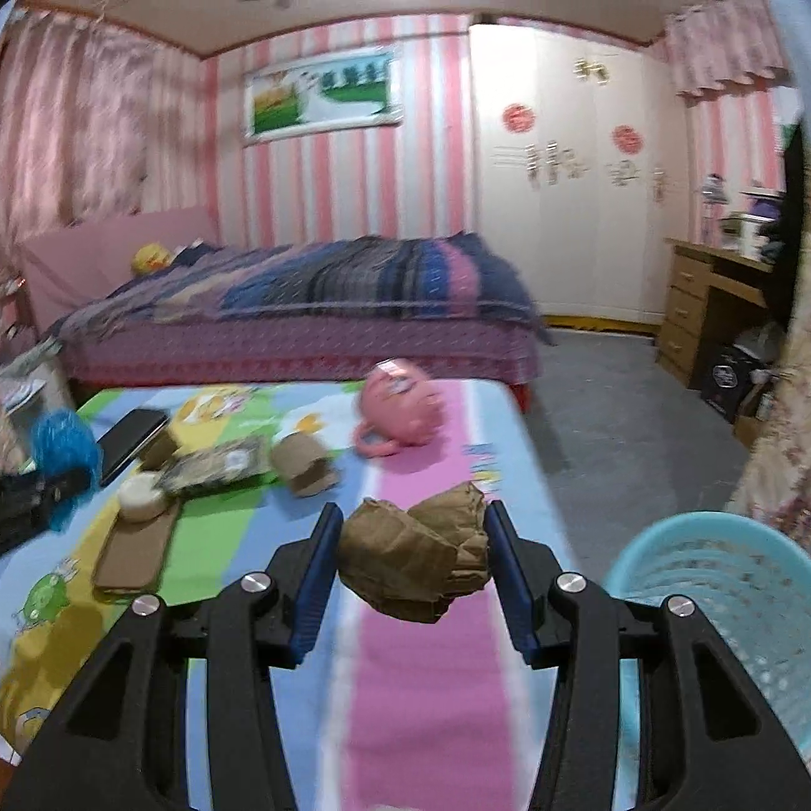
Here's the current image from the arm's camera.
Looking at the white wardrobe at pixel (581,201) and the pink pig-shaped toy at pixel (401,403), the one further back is the white wardrobe.
